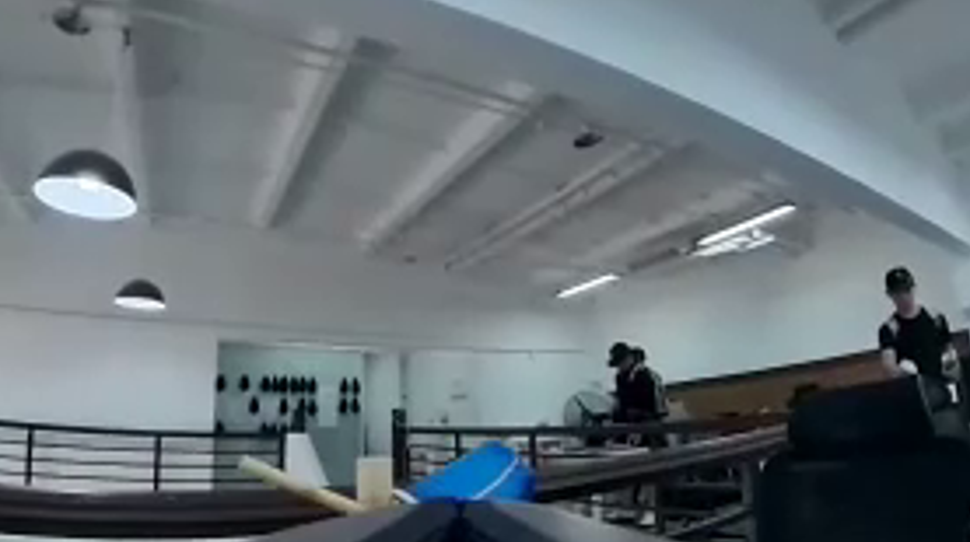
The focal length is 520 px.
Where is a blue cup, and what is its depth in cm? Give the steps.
Pixel: (470, 480)
Edges: (435, 472), (534, 472)
Apparent span = 534 − 435 = 99 px
Physical span ≈ 6.1 cm
Distance = focal length × physical span / apparent span = 520 × 6.1 / 99 = 32.0 cm
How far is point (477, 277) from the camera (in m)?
7.559
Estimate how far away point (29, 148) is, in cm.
409.3
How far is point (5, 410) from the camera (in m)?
4.693
